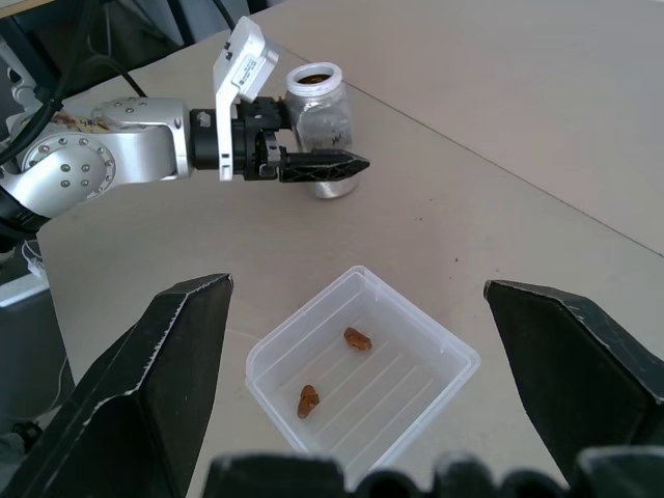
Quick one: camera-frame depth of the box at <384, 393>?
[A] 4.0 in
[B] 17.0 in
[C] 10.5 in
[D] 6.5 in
C
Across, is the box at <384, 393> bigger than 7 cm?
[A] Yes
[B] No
A
